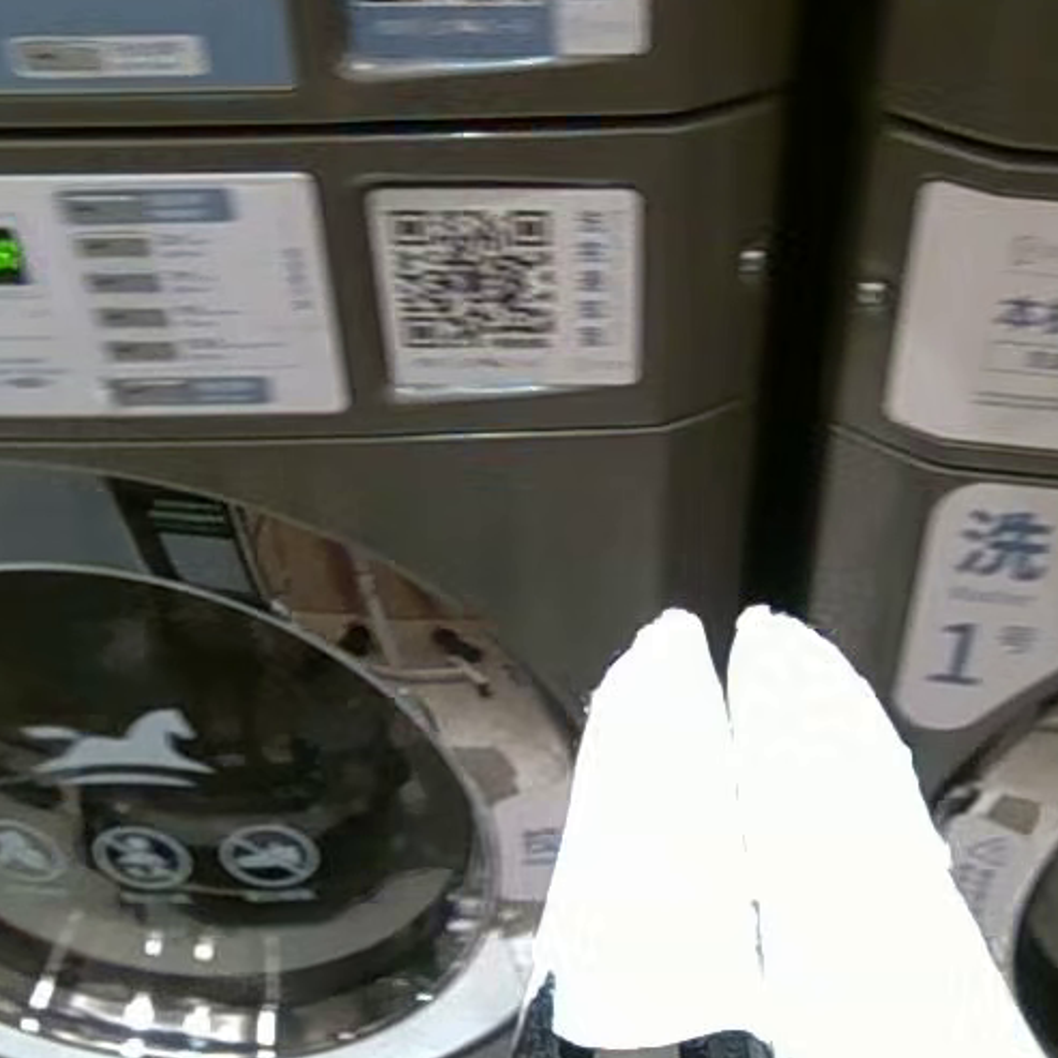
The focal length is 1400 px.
how wide is the QR sticker located at (509, 260), more than 80 mm? Answer: Yep.
